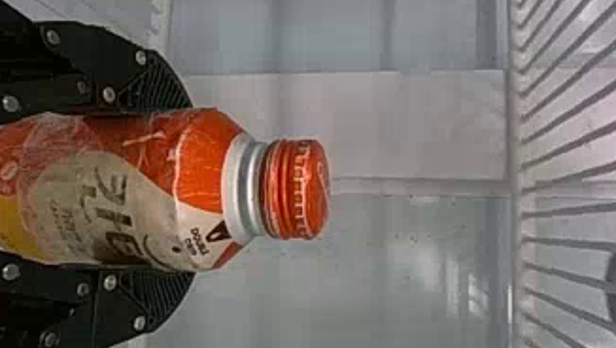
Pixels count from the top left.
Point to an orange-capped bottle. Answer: (201,167)
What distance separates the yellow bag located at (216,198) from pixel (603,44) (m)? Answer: I can't find the yellow bag in this picture.
